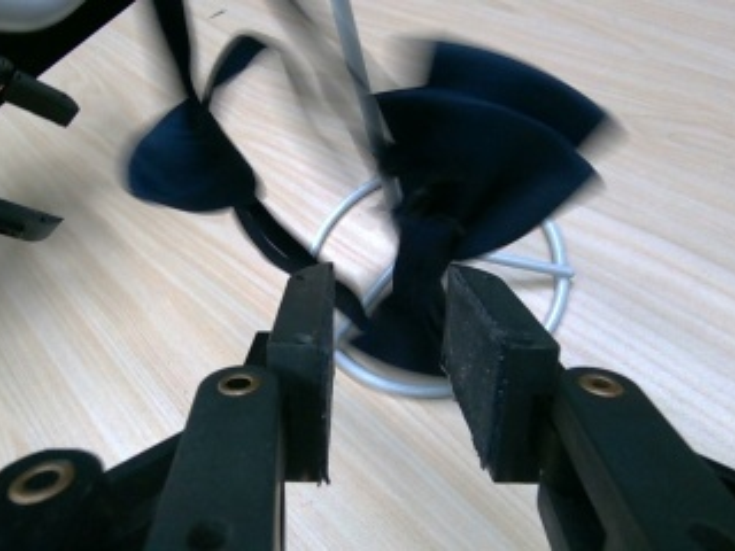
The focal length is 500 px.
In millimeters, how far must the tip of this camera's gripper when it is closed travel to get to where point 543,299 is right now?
152

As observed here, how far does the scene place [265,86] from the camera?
0.37 m

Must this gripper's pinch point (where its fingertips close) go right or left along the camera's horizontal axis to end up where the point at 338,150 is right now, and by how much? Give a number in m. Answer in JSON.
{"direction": "left", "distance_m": 0.023}

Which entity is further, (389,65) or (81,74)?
(81,74)

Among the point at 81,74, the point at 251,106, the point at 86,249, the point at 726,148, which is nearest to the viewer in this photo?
the point at 726,148

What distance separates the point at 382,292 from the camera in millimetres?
264

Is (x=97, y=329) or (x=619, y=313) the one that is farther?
(x=97, y=329)

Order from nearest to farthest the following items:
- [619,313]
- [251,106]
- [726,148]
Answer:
[619,313] → [726,148] → [251,106]

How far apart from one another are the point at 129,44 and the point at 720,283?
0.48m

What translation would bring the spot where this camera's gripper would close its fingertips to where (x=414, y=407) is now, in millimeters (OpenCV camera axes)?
(17, 55, 119)

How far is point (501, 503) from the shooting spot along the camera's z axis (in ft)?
0.67

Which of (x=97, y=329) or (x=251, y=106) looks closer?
(x=97, y=329)

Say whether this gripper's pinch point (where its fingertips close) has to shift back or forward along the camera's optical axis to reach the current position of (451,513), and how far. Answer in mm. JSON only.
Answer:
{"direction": "forward", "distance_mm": 95}

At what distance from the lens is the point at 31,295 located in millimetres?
319

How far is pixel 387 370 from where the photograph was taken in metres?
0.24

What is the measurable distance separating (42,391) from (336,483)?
18.5 cm

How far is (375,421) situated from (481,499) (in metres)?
0.06

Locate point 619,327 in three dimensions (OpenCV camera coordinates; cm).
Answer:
(11.4, 2.3, 23.0)

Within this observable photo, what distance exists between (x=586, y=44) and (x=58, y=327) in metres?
0.37

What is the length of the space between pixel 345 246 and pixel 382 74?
0.14 m

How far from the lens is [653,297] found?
0.23 metres

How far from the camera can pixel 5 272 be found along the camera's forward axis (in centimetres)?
33.4

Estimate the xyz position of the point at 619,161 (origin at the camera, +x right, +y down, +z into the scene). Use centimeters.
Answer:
(13.5, -6.1, 27.2)

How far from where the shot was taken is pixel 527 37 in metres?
0.33

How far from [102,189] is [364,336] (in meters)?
0.24

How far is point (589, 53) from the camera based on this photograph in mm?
313

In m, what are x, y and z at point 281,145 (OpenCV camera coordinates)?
(-0.058, -0.088, 0.335)
